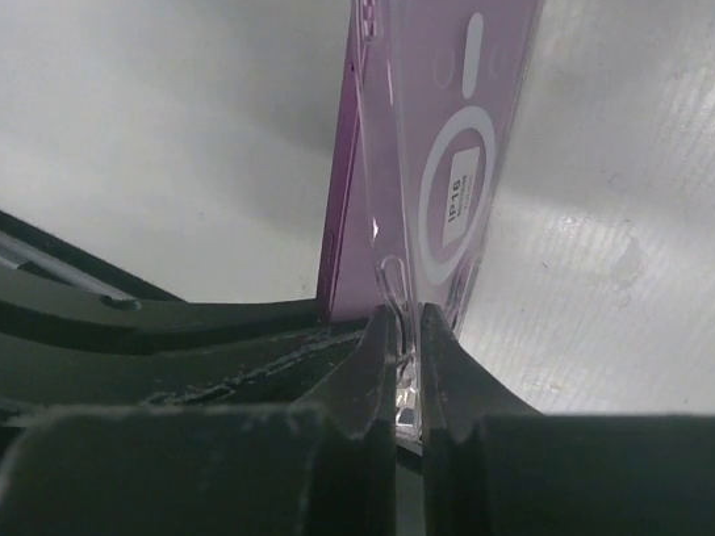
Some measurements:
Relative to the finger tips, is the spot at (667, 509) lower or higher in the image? lower
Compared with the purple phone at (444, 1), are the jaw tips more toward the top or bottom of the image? bottom
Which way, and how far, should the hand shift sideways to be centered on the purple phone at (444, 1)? 1.0 cm to the right
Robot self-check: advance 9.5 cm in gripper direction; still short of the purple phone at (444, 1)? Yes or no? no
